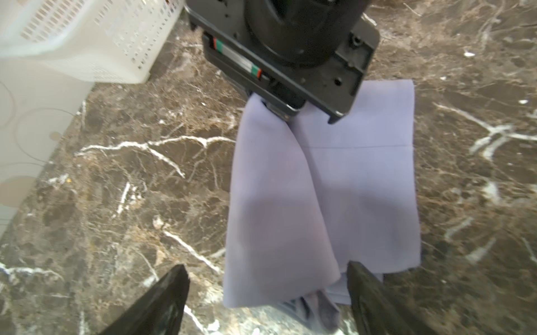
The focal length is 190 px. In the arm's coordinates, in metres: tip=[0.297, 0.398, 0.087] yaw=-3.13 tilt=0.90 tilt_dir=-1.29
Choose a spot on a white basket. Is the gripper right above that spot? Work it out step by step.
White basket: pixel (98, 40)
Where the gripper would land: (296, 264)
Gap right in the image ≈ -0.214 m
Gap up in the image ≈ 0.232 m
Image right, in the arm's axes = (cos(yaw), sin(yaw)) = (cos(-3.13), sin(-3.13)) = (-1.000, -0.012)
Image up, in the arm's axes = (-sin(yaw), cos(yaw)) = (0.012, -1.000)
Move = gap right · image right + gap up · image up = -0.214 · (-1.000, -0.012) + 0.232 · (0.012, -1.000) = (0.217, -0.229) m
New position = tip + move = (0.297, 0.398) + (0.217, -0.229) = (0.514, 0.169) m
Distance to move = √(0.217² + (-0.229)²) = 0.315 m
Lined up (within 0.02 m)? 0.315 ≥ 0.02, so no
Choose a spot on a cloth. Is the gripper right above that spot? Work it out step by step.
Cloth: pixel (355, 212)
Where the gripper would land: (296, 264)
Gap right in the image ≈ 0.052 m
Gap up in the image ≈ 0.038 m
Image right, in the arm's axes = (cos(yaw), sin(yaw)) = (cos(-3.13), sin(-3.13)) = (-1.000, -0.012)
Image up, in the arm's axes = (-sin(yaw), cos(yaw)) = (0.012, -1.000)
Move = gap right · image right + gap up · image up = 0.052 · (-1.000, -0.012) + 0.038 · (0.012, -1.000) = (-0.052, -0.039) m
New position = tip + move = (0.297, 0.398) + (-0.052, -0.039) = (0.245, 0.359) m
Distance to move = √((-0.052)² + (-0.039)²) = 0.065 m
Lined up (within 0.02 m)? 0.065 ≥ 0.02, so no
